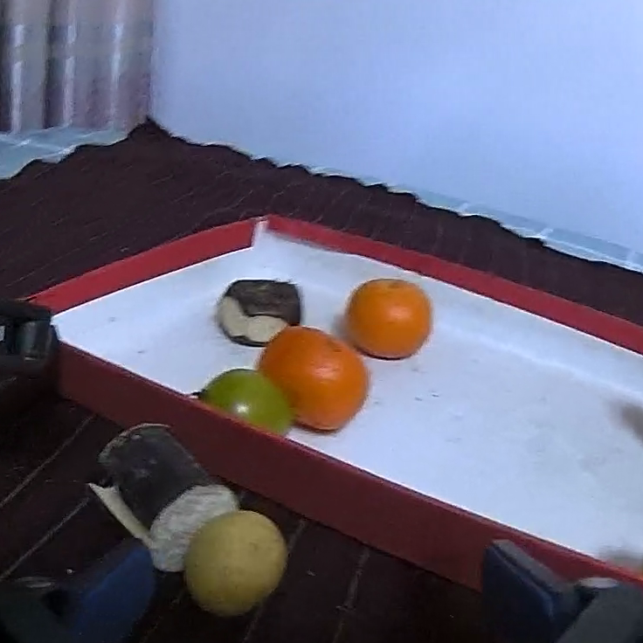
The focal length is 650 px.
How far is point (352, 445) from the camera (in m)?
0.25
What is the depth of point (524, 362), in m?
0.33
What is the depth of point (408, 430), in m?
0.26
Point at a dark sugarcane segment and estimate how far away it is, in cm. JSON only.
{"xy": [159, 492], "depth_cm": 16.2}
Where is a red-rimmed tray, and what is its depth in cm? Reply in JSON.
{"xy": [533, 421], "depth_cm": 27.7}
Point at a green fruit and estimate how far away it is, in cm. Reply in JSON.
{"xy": [242, 393], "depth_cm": 21.5}
